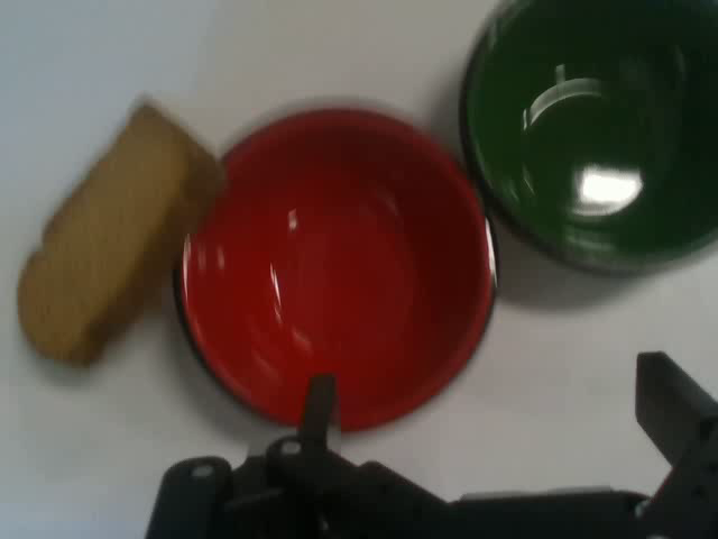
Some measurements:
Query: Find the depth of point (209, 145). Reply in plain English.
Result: In this image, the depth of point (209, 145) is roughly 15.5 in.
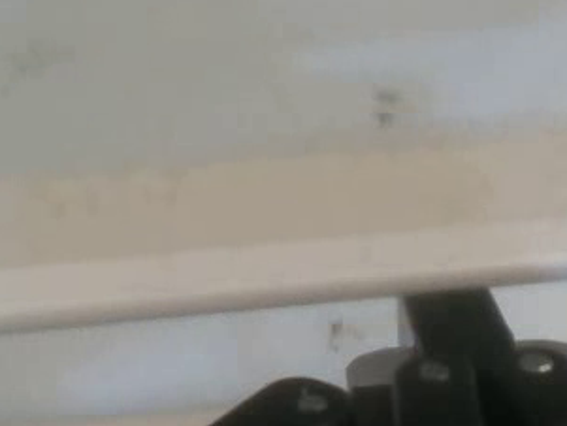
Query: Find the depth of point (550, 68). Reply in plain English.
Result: In this image, the depth of point (550, 68) is roughly 14.2 in.
